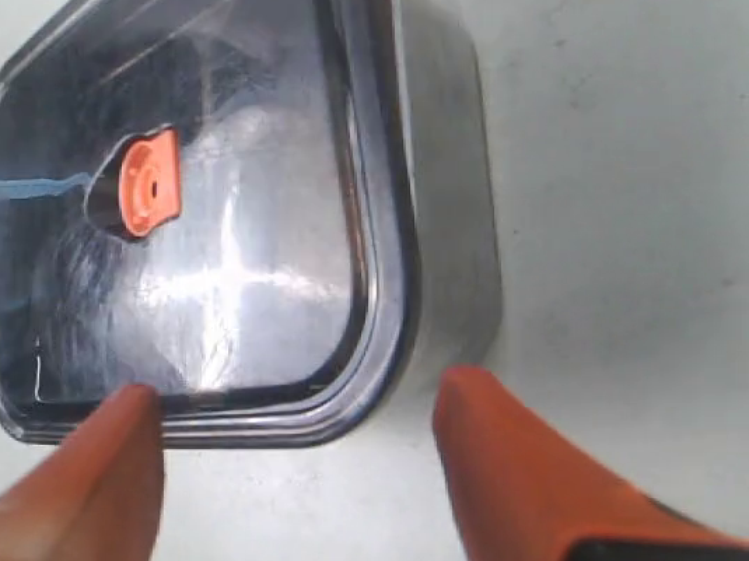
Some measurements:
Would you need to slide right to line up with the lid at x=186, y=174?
No

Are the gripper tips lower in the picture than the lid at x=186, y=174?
Yes

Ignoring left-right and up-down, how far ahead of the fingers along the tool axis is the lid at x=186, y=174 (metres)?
0.096

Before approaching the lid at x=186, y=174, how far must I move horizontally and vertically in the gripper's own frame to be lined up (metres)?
left 0.033, then up 0.022

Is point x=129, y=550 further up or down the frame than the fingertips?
Down

